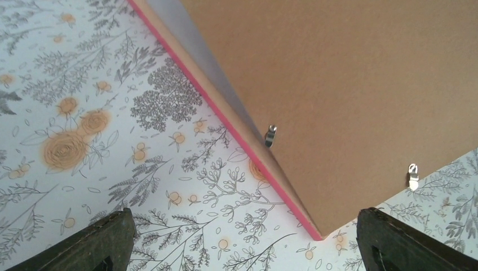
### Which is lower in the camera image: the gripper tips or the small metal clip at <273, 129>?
The gripper tips are lower in the camera image.

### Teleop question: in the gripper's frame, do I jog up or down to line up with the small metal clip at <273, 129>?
Move down.

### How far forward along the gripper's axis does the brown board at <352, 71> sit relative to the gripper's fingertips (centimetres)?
Estimated 17.9 cm.

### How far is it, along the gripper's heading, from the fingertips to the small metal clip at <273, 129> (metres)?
0.157 m more.

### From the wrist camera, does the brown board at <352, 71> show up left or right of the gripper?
For the brown board at <352, 71>, it's right.

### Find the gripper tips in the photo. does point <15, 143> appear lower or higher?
In the photo, point <15, 143> appears higher than the gripper tips.

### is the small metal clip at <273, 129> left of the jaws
Nope.

